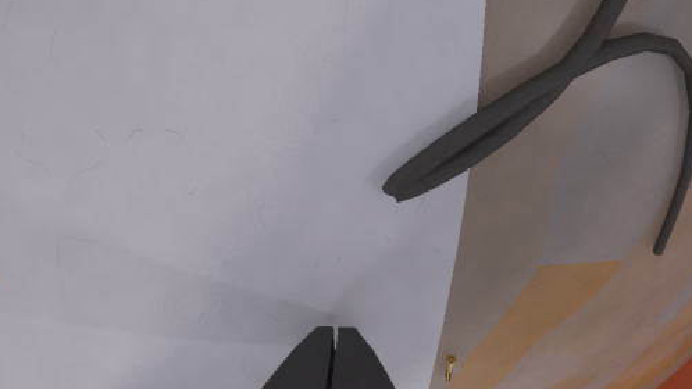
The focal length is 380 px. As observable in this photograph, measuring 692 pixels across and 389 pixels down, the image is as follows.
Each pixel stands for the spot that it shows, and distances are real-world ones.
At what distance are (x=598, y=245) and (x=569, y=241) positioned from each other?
1.9cm

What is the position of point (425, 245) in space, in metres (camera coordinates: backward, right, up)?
(-0.108, 0.023, -0.014)

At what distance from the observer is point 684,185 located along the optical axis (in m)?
0.107

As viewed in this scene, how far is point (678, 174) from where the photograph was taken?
0.110 metres

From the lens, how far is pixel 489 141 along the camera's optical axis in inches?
3.31

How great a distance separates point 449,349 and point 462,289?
41 mm

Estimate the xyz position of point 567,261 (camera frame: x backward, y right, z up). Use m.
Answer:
(-0.127, 0.084, -0.025)

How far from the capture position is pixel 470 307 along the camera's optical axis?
0.133m

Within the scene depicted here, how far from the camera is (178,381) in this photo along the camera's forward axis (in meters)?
0.136

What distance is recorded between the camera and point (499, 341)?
15.4 centimetres

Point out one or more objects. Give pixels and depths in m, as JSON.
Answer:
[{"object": "bolt", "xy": [449, 368], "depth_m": 0.153}]

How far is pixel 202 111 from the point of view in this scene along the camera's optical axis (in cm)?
7.5

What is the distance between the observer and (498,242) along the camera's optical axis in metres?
0.114
